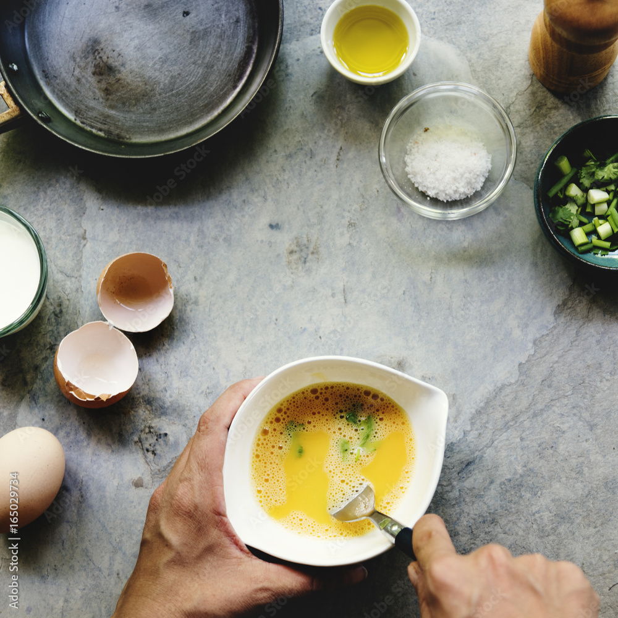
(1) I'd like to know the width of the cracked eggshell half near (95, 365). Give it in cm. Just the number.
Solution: 4.4
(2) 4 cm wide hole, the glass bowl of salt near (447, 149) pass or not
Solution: No
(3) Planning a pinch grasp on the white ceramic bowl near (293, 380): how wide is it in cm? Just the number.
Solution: 11.4
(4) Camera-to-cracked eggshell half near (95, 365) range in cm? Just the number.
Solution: 38.8
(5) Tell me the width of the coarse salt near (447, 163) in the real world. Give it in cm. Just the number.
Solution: 4.5
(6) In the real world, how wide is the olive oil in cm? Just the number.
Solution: 4.0
